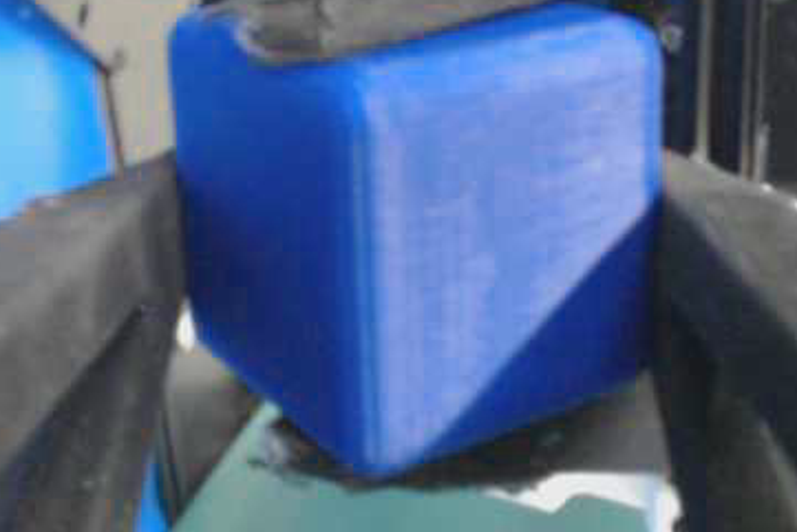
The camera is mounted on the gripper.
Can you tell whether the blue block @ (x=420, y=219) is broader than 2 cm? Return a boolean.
True
